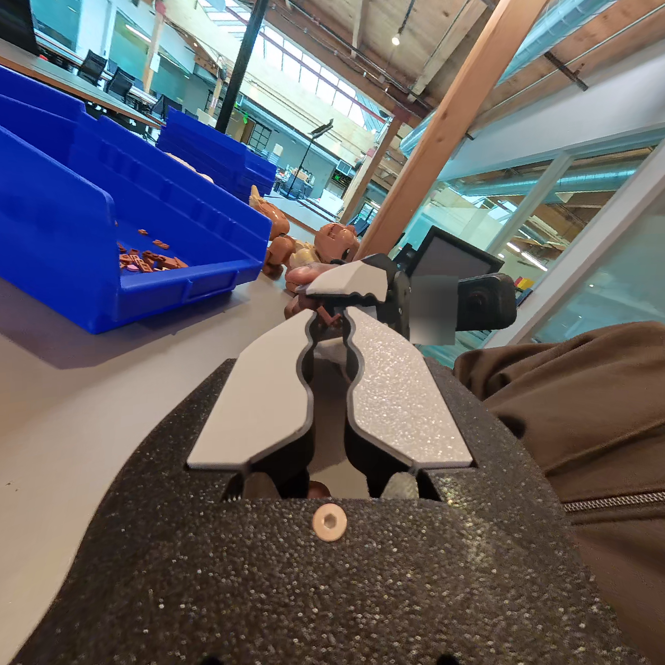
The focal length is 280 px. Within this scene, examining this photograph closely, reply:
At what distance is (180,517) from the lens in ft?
0.18

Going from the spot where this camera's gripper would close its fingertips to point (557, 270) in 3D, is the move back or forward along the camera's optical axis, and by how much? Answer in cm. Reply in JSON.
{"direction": "forward", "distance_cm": 185.4}

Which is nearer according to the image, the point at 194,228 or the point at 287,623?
the point at 287,623

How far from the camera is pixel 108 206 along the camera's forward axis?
0.487 ft

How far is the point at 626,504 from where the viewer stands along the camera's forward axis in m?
0.19

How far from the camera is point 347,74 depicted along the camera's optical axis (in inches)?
194.64

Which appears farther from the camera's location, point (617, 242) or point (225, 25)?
point (225, 25)

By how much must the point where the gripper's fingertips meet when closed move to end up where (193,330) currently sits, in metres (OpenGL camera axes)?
(-0.128, -0.008, -0.114)

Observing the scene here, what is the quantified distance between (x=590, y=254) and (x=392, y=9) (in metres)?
4.32

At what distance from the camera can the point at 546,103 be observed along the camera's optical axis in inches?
123.57

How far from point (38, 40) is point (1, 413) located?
596.0 cm

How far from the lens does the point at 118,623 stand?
0.04 meters

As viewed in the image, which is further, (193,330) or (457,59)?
(457,59)

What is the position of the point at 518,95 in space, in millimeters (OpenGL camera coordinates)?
(2480, 3163, -3717)

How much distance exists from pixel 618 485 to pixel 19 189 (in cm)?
43.9

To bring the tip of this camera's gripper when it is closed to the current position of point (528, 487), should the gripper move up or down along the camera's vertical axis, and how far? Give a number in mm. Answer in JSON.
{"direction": "down", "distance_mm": 42}

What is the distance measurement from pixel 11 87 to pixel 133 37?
754.0 cm

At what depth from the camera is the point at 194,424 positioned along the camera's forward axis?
0.237ft

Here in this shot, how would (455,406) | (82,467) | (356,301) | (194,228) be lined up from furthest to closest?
(194,228) → (356,301) → (82,467) → (455,406)

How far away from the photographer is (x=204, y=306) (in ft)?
0.99

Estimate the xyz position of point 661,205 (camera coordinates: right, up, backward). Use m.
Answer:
(1.939, 0.750, -1.643)

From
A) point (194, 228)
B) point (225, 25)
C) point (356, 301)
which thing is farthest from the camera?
point (225, 25)

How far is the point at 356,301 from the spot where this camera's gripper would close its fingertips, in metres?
0.06

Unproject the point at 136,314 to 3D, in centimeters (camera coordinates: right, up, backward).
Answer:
(-13.8, 1.3, -19.6)

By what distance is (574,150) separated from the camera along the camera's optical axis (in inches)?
95.16

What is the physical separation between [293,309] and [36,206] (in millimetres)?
175

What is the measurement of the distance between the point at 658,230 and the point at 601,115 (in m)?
1.44
